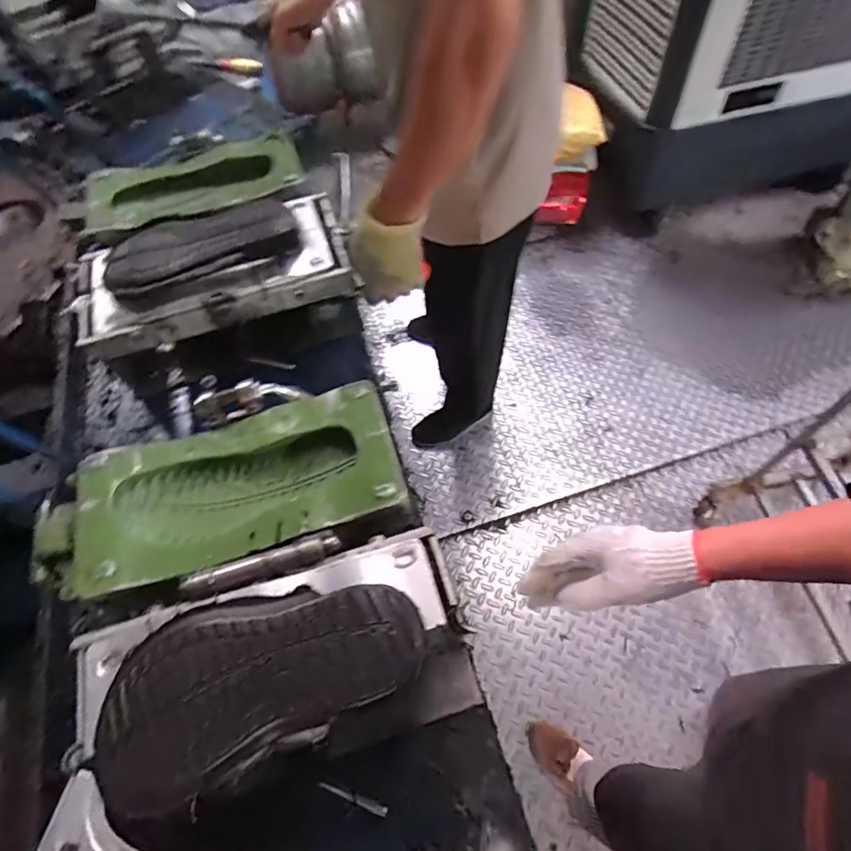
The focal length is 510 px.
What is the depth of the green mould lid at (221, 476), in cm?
57.9
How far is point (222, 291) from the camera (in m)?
0.707
